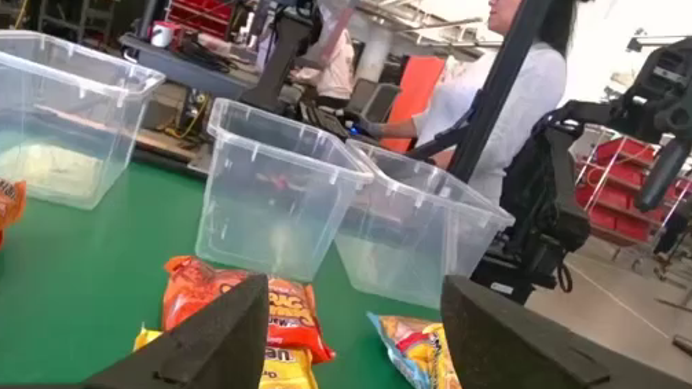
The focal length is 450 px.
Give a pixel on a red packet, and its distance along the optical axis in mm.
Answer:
(295, 323), 356 mm

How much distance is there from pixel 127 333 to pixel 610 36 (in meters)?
4.731

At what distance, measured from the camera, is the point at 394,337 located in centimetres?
42.2

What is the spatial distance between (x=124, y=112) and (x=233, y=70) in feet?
2.507

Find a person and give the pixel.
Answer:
(538,88)

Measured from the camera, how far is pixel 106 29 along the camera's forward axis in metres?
5.631

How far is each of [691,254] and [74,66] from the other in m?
5.699

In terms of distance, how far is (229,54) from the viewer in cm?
132.2

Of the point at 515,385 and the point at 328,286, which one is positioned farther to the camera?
the point at 328,286

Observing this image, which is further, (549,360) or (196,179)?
(196,179)

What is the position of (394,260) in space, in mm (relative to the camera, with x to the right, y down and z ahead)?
(58, 82, 553)

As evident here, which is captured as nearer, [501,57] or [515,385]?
[515,385]

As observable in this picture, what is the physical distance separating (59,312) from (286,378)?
0.183m

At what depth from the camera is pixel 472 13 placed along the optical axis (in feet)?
15.876

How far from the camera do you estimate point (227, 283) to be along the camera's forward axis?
38.4 cm

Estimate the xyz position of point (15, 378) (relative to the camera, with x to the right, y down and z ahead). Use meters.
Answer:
(-0.205, 0.114, 0.256)

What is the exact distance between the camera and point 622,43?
13.453 feet

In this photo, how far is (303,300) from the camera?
1.347 ft

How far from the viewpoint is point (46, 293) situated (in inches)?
13.21
